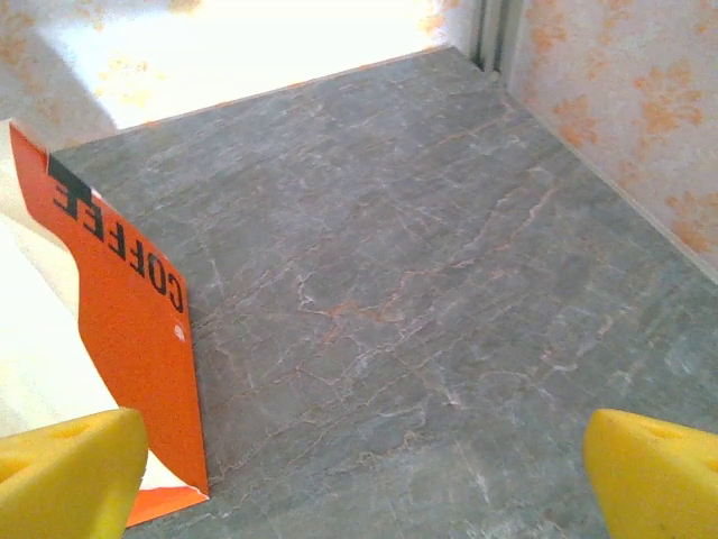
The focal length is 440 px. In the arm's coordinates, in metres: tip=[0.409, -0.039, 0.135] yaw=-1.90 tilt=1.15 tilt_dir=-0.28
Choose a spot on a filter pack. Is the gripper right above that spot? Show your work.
Filter pack: at (113, 327)
Where the gripper would land: (395, 530)
Gap right in the picture ~ -0.104 m
Gap up in the picture ~ 0.058 m
Picture right, in the arm's axes = (cos(yaw), sin(yaw)) = (cos(-1.90), sin(-1.90)) = (-0.323, -0.946)
Picture up, in the arm's axes = (-sin(yaw), cos(yaw)) = (0.946, -0.323)
Move = gap right * picture right + gap up * picture up = -0.104 * (-0.323, -0.946) + 0.058 * (0.946, -0.323) = (0.088, 0.080) m
Goal = tip + move = (0.409, -0.039) + (0.088, 0.080) = (0.497, 0.041) m
Length of the move = sqrt(0.088**2 + 0.080**2) = 0.119 m
Lined up (within 0.02 m)? 0.119 >= 0.02, so no
